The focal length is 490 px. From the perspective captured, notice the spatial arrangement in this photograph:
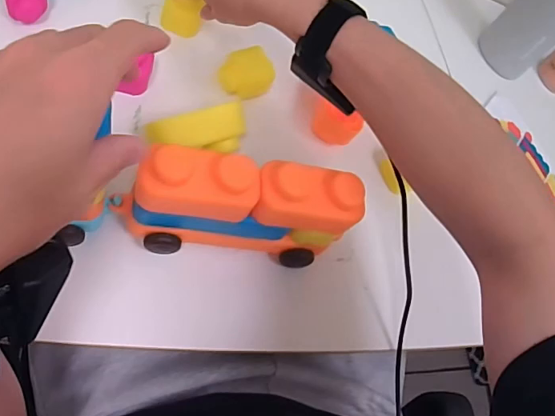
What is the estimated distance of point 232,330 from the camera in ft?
1.372

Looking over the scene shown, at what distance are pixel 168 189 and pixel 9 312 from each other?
0.159 metres

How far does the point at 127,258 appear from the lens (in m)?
0.397

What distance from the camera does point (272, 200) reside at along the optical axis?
0.362 m

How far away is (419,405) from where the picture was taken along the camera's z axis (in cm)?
56.5

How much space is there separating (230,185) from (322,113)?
21.5cm

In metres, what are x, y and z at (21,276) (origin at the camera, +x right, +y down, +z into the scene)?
(-0.113, 0.031, 0.197)

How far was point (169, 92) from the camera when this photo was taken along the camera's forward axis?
18.92 inches

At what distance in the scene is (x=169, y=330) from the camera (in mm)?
397

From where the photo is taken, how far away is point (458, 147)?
0.978ft

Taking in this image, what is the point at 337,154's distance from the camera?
52.2cm

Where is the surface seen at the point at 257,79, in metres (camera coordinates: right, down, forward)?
(-0.017, -0.133, 0.500)

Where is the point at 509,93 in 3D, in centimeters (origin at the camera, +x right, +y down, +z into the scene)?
(39.1, -18.5, 73.1)

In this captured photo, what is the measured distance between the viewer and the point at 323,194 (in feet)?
1.227
